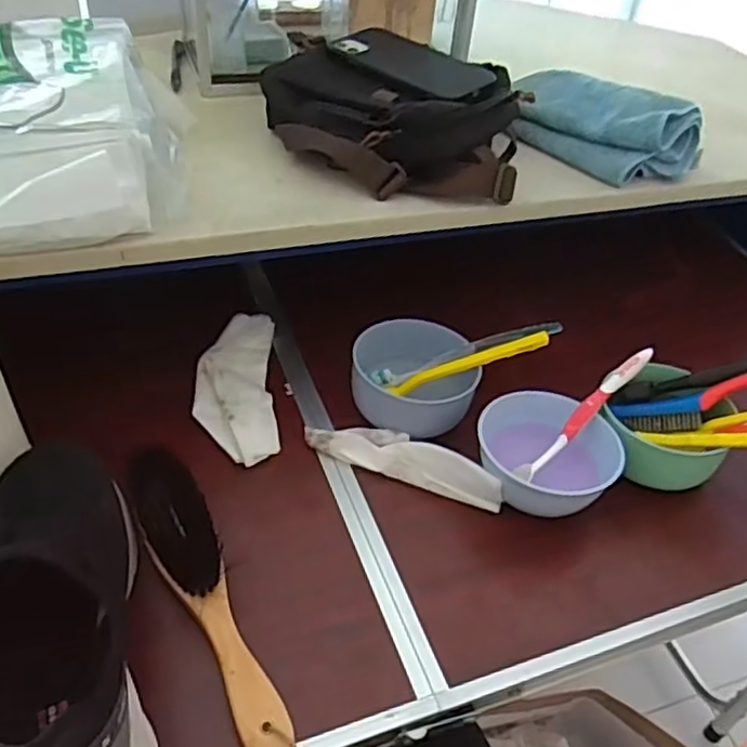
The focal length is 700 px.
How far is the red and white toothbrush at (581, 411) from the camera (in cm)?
57.4
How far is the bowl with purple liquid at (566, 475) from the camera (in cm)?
57.2
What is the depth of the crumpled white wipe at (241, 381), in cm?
62.5
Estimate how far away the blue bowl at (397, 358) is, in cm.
60.7
